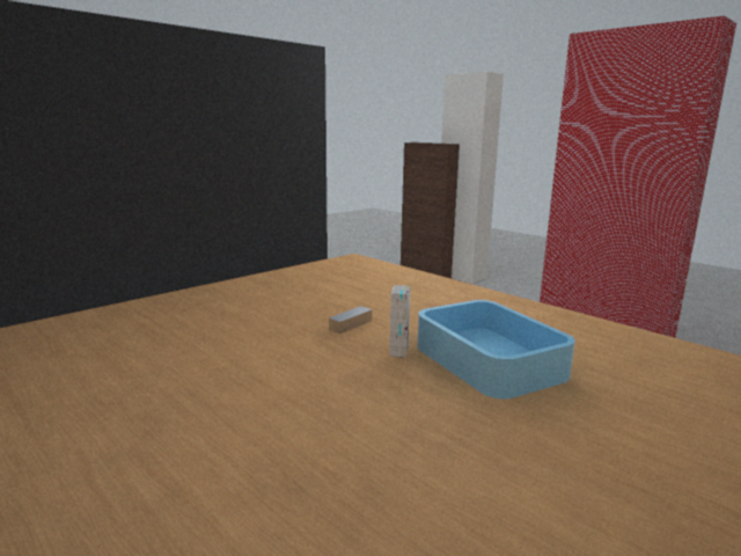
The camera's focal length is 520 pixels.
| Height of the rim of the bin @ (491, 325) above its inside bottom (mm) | 47 mm |
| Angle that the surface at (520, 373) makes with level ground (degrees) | 90° |
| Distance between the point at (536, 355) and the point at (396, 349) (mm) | 205 mm |
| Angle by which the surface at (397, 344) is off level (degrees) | 90° |
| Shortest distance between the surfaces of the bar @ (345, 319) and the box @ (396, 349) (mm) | 93 mm |
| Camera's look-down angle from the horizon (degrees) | 16° |
